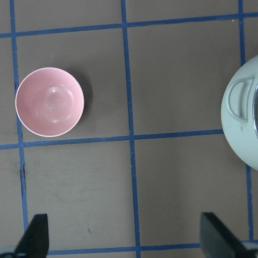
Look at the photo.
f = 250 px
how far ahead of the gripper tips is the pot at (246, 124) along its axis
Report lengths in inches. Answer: About 10.0 inches.
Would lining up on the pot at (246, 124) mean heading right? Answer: Yep.
